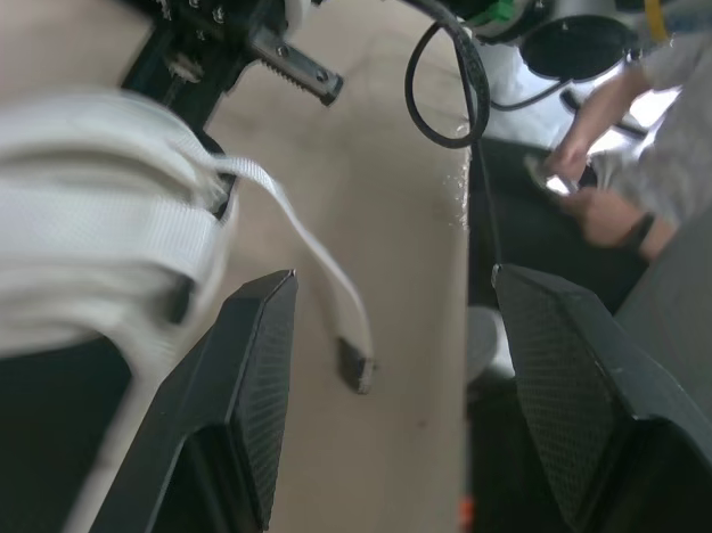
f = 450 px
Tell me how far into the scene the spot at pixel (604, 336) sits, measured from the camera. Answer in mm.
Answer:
About 66 mm
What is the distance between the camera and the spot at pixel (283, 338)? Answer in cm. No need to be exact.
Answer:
About 9 cm
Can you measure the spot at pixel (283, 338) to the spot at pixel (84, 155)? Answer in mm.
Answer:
About 81 mm
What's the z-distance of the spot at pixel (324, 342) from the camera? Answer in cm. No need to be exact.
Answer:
About 19 cm
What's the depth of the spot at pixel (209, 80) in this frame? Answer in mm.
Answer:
About 179 mm
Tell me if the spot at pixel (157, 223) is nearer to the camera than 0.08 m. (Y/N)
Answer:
N
